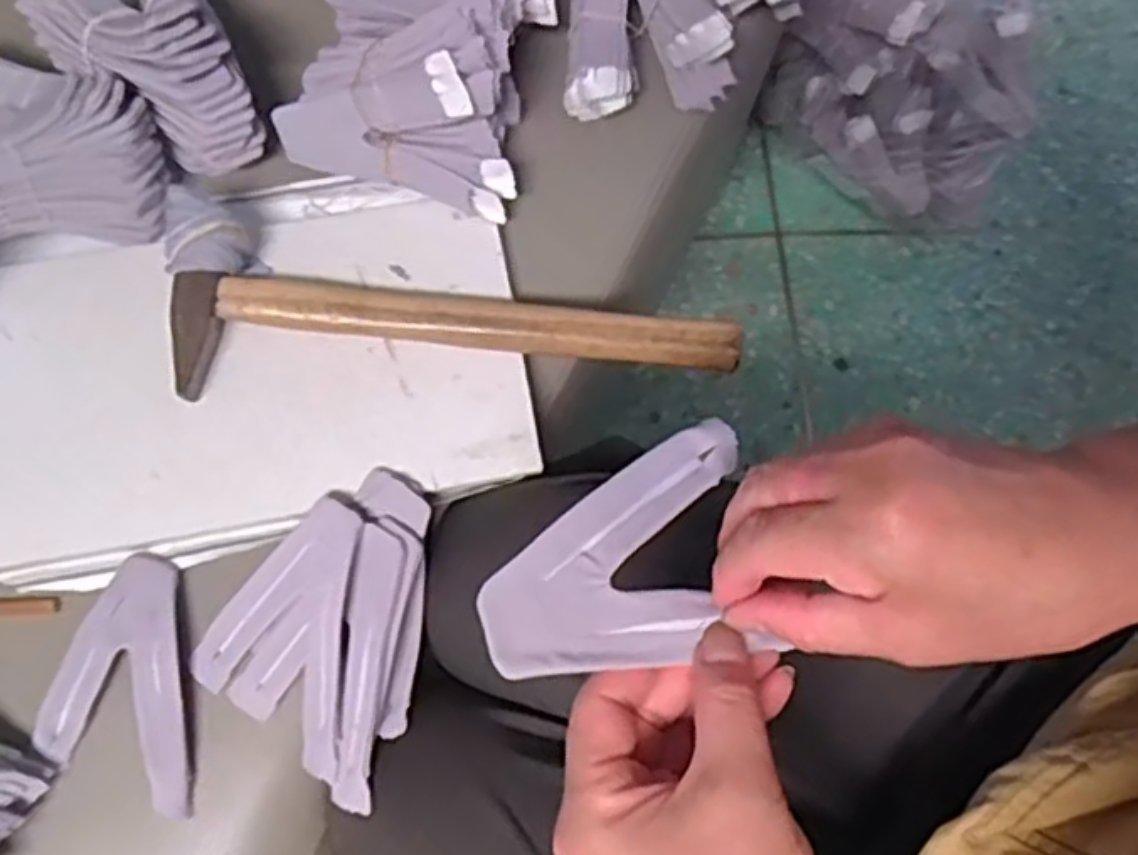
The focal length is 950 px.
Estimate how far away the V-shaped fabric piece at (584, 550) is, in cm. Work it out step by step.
Opposite edges: (486, 647), (737, 454)
Actual size ≈ 10.7 cm
Size in the image = sqrt((737 - 486)^2 + (647 - 454)^2) = 317 px
Distance from the camera = focal length * actual size / size in the image = 950 * 10.7 / 317 = 32.1 cm
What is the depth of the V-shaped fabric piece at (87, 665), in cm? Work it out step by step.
Opposite edges: (147, 553), (162, 814)
Actual size ≈ 12.9 cm
Size in the image = sqrt((162 - 147)^2 + (814 - 553)^2) = 261 px
Distance from the camera = focal length * actual size / size in the image = 950 * 12.9 / 261 = 47.0 cm
